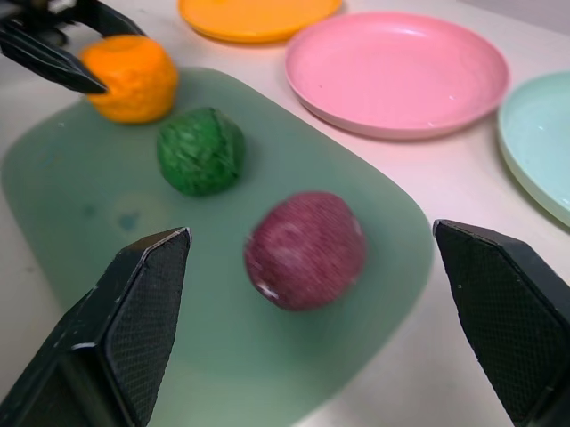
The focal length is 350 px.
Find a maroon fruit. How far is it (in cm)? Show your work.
Location: (305, 251)
Edges: (261, 292), (350, 212)
Apparent size = sqrt((350 - 261)^2 + (292 - 212)^2) = 120 px
Real size: about 6.0 cm
Distance from the camera = focal length * real size / apparent size = 350 * 6.0 / 120 = 17.5 cm
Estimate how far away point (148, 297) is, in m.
0.070
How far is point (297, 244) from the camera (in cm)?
16.2
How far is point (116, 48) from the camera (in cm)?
26.4
